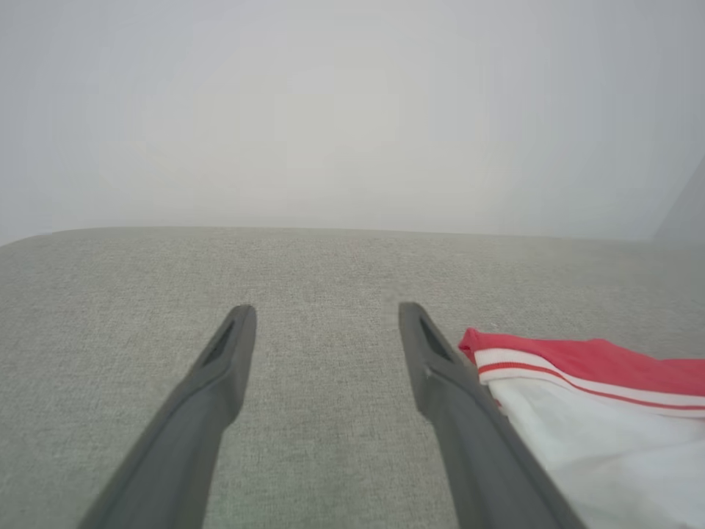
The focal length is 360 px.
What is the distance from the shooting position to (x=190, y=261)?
1.038 ft

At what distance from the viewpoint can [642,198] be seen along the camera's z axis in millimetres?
661

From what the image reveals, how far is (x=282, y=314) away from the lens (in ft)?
0.86

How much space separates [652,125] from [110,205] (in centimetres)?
84.6

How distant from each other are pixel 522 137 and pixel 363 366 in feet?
1.62

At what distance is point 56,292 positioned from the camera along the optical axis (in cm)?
27.0

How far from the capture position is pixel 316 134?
0.51 meters

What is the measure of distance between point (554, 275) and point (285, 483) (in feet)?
1.00

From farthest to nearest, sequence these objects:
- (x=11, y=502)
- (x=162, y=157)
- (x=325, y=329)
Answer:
1. (x=162, y=157)
2. (x=325, y=329)
3. (x=11, y=502)

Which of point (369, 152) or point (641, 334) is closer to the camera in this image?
point (641, 334)

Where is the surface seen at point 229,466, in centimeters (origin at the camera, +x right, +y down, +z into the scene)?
(-6.0, 9.8, 16.6)

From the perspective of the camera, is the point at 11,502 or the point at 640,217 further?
the point at 640,217

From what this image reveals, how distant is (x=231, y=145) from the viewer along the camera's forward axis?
0.49m

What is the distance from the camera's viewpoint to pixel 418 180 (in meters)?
0.57

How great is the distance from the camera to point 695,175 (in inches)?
26.08

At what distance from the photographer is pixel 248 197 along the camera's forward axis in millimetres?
531

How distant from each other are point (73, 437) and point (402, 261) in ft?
0.90

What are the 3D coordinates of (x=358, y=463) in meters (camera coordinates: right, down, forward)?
(0.003, 0.099, 0.174)

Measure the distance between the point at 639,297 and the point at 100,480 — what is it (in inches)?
16.68

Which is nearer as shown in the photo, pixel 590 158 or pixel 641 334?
pixel 641 334

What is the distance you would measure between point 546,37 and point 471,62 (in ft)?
0.34

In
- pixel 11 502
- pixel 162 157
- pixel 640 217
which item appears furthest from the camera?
pixel 640 217

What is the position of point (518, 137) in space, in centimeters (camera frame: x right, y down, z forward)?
(25.1, -19.4, 56.1)
